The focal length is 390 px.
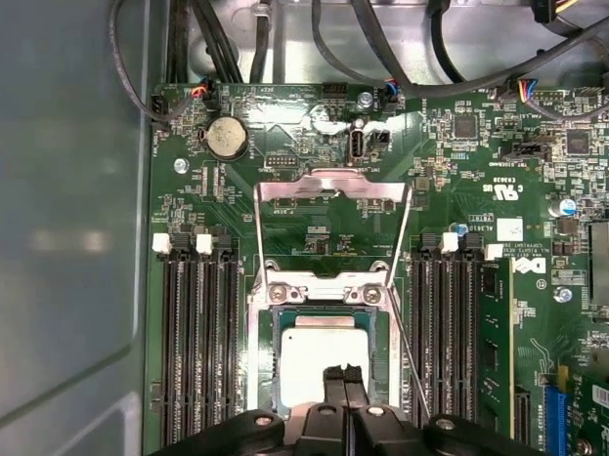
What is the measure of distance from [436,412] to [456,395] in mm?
13

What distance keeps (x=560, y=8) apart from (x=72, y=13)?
198mm

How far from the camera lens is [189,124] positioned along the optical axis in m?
0.200

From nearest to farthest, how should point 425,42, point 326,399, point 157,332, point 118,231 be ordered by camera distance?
point 326,399, point 118,231, point 157,332, point 425,42

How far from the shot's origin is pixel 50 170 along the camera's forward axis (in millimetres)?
124

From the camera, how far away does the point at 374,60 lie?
8.55 inches

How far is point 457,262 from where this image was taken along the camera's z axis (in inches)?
7.48

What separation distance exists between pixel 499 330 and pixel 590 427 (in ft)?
0.186

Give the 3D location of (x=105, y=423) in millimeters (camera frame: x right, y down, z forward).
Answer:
(-85, 83, 161)

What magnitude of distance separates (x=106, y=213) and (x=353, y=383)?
0.120 m

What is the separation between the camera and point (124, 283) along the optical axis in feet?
0.580

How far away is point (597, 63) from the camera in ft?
0.705

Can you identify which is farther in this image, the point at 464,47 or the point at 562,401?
the point at 464,47

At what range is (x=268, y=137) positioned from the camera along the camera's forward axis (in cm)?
20.0

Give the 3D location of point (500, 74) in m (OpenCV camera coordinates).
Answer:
(0.097, -0.076, 0.193)

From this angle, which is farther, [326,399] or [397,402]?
[397,402]

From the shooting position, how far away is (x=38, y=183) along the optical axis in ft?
0.390

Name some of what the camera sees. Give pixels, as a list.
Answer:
- cpu cover (330, 186)
